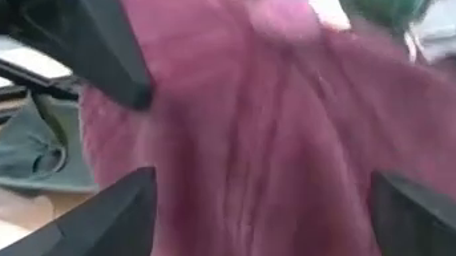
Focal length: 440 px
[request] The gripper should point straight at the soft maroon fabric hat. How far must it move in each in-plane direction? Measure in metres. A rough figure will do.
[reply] 0.01 metres to the right, then 0.02 metres up
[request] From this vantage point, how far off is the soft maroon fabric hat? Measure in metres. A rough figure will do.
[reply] 0.11 metres
